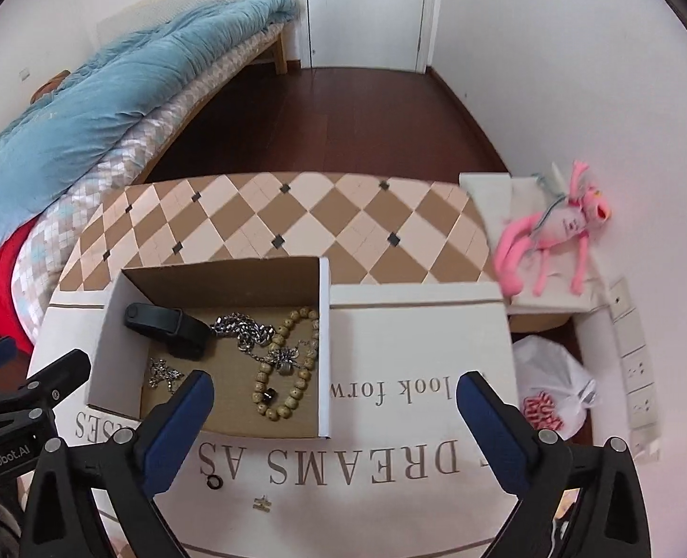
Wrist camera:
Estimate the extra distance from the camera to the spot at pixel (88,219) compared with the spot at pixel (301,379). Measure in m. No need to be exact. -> 0.14 m, approximately.
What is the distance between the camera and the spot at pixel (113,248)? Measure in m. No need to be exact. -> Close to 0.30 m.
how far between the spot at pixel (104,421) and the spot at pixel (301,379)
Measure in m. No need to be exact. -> My estimate is 0.21 m.
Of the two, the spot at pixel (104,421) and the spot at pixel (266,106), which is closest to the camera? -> The spot at pixel (104,421) is the nearer one.
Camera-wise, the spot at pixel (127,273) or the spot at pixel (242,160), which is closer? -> The spot at pixel (127,273) is nearer.
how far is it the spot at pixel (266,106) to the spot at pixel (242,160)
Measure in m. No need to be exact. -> Around 0.56 m.
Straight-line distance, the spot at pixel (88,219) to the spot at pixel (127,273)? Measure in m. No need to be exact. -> Just about 0.32 m.
